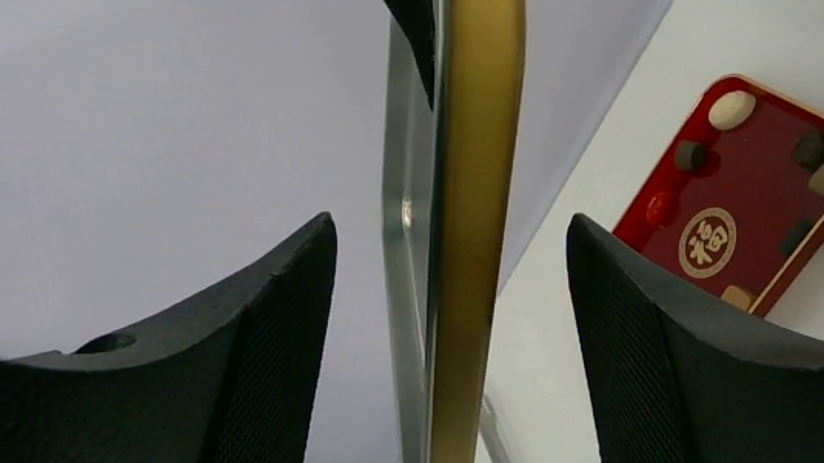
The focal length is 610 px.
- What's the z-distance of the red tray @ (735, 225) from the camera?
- 17.1 in
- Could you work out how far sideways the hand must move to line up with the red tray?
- 7.8 in to the right
